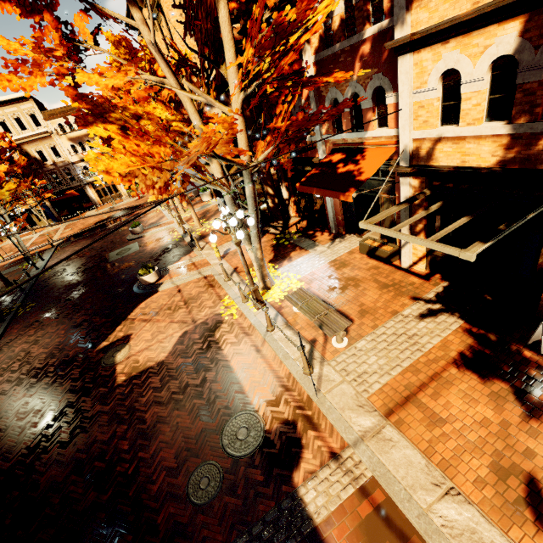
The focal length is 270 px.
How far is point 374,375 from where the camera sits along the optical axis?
624 cm

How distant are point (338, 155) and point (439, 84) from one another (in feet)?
13.0

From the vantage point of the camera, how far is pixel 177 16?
14.4m

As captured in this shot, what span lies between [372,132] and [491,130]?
3603 millimetres

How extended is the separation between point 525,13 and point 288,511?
930 centimetres

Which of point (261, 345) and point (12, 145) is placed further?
point (12, 145)

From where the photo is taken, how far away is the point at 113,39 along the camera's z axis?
41.1 feet

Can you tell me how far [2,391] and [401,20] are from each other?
16.1m

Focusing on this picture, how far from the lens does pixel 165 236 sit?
1969 cm

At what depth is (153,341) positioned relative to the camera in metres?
9.68

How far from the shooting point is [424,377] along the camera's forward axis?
19.4ft

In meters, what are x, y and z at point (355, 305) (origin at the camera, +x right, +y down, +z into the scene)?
(2.60, 1.03, 8.38)

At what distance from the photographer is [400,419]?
17.6ft

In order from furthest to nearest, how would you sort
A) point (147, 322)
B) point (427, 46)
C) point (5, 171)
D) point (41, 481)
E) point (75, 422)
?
point (5, 171) → point (147, 322) → point (75, 422) → point (41, 481) → point (427, 46)

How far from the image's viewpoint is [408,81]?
6.43 metres

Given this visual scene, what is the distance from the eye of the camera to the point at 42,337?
12.0 meters

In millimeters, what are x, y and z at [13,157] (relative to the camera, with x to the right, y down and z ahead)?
(-30718, -13568, 32281)

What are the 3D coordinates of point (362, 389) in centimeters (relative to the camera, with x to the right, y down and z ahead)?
(203, 263, 603)

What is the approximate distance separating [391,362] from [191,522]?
16.8 feet

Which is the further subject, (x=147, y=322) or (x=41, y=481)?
(x=147, y=322)

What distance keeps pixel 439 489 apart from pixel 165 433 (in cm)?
569

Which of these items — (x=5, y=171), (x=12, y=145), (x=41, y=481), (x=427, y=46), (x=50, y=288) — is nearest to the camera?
(x=427, y=46)
